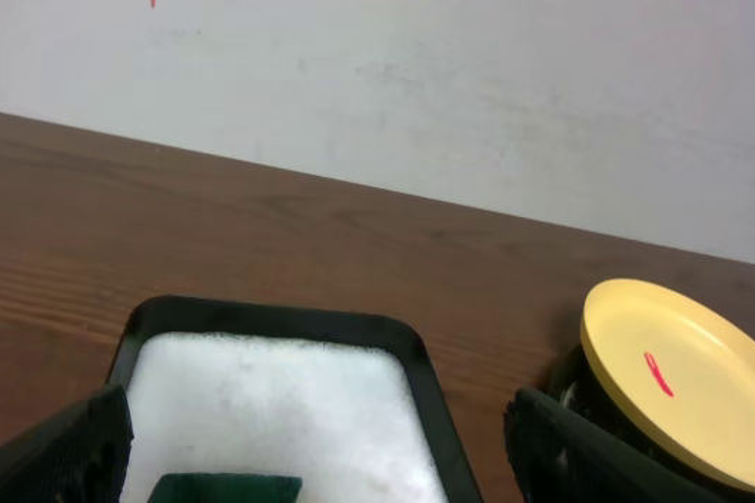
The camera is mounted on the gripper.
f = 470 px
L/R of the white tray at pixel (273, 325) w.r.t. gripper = left
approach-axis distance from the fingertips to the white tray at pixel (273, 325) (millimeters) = 188
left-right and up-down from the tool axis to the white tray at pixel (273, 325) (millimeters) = 30 left, 114 down
